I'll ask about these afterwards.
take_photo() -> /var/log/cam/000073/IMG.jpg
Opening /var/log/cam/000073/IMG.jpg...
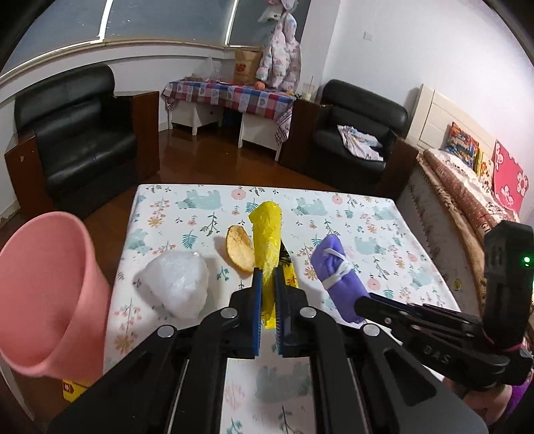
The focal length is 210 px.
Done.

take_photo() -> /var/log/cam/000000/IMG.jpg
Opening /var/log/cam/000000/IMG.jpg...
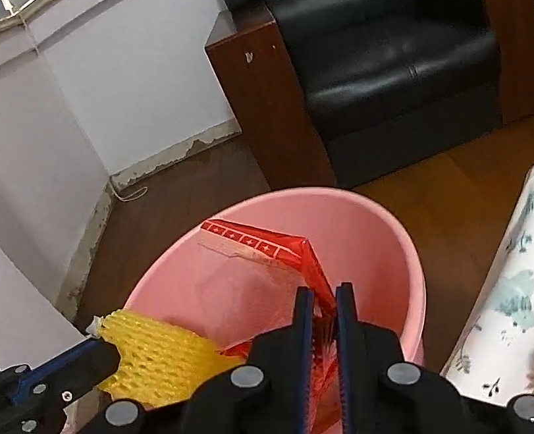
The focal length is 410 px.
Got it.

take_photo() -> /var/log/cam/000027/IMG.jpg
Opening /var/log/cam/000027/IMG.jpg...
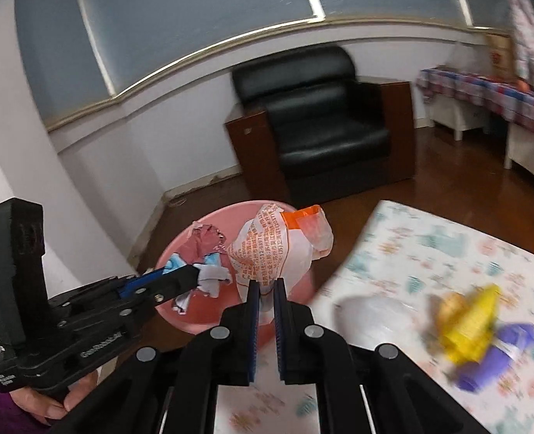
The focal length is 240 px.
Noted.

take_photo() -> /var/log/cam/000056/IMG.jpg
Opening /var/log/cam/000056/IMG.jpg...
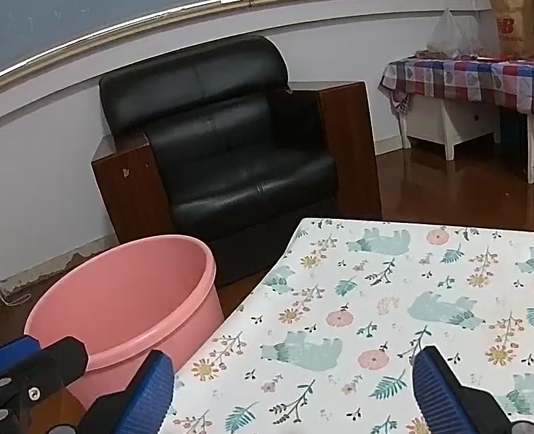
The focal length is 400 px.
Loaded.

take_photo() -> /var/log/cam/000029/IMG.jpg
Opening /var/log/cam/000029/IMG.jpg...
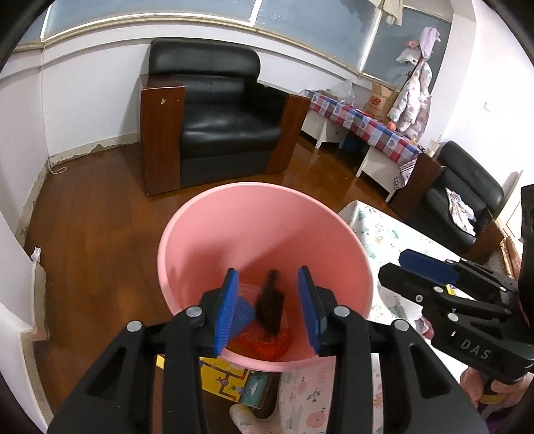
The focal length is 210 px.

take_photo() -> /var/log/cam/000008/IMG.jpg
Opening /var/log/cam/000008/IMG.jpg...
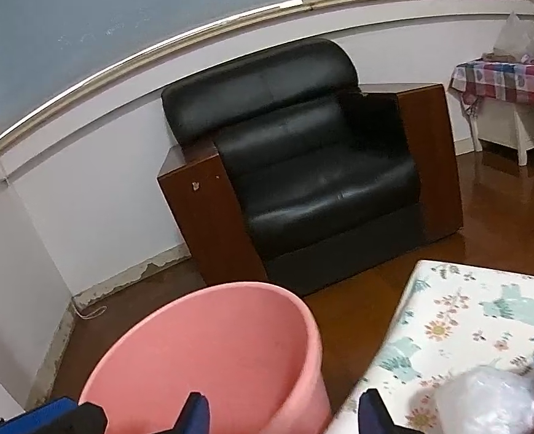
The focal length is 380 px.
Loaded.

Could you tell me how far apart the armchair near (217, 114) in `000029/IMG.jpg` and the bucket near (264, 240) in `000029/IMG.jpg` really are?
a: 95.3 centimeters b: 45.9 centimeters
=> a
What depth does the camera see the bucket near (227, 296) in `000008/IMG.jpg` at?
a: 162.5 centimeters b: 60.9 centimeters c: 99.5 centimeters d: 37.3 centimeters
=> d
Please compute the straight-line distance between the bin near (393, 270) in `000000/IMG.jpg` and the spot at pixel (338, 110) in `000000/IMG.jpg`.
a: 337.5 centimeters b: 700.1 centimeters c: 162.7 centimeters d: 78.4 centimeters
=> d
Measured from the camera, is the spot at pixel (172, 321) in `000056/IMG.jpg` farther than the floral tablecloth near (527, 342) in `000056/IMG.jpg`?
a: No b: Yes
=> b
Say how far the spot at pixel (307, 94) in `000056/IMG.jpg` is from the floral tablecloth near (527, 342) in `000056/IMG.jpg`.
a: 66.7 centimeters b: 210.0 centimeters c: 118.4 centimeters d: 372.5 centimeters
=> c
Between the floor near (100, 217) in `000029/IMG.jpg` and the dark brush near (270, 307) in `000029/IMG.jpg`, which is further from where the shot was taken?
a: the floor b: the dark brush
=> a
